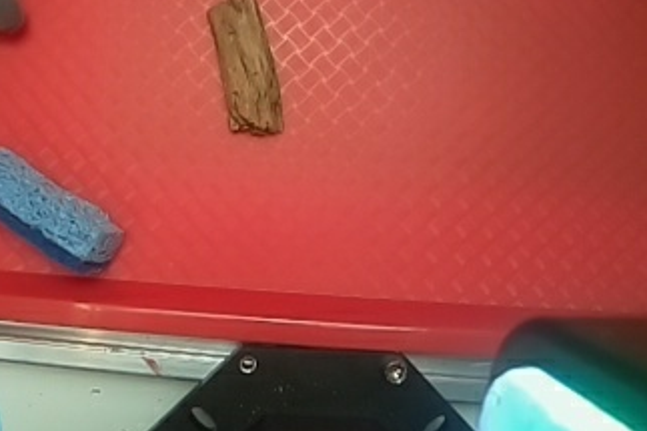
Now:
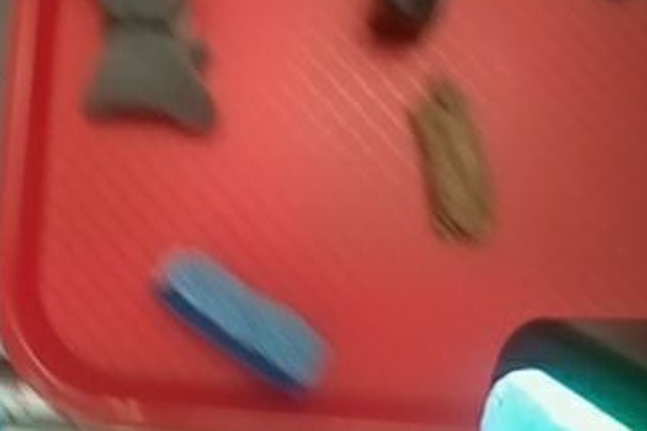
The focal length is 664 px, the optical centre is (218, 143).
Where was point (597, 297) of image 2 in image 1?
[386, 193]
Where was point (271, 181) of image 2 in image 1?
[75, 81]
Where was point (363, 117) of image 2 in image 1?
[164, 20]
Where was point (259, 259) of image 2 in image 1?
[61, 155]
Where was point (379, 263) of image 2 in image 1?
[175, 158]
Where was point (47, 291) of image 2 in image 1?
out of view
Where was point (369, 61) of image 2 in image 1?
out of view
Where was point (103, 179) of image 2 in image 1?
out of view
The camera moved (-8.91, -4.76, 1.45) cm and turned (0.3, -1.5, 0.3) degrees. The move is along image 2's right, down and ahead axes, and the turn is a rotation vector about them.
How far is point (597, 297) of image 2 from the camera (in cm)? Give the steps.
Match in image 1: (386, 193)
Lens distortion: too large to triangulate
Depth ≈ 30.3 cm
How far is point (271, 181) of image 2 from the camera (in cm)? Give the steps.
Match in image 1: (75, 81)
Lens distortion: small
Without the rotation = (75, 81) rotated by (-0.3, 1.5, -0.3) degrees = (93, 86)
Disparity in x = 93 - 271 = -178 px
Pixels from centre = 93 - 218 = -125 px
Depth = (focal length · move right - pixels from centre · move ahead) / disparity = (664 · (-8.91) - (-125) · 1.45) / (-178) = (-5916.24 - (-181.25)) / (-178) = -5734.99 / (-178) = 32.2 cm
